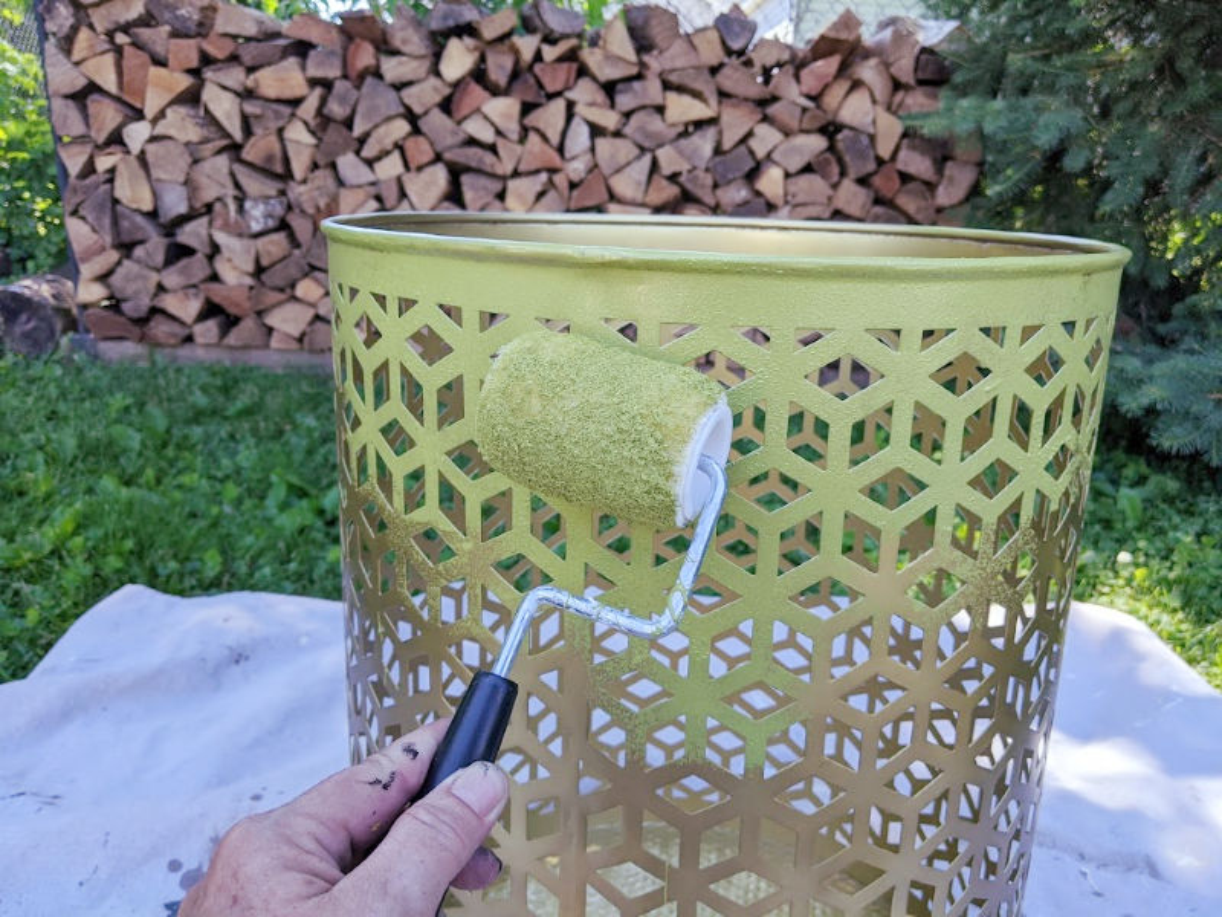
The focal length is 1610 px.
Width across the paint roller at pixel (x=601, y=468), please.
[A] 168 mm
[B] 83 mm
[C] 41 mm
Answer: B
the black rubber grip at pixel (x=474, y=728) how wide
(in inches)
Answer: 0.7 in
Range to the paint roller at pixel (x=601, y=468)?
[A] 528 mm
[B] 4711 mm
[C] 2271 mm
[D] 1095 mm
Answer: A
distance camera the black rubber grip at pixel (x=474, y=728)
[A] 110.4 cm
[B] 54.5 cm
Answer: B
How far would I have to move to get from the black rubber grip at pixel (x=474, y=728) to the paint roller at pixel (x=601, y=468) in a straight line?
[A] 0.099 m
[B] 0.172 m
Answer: A
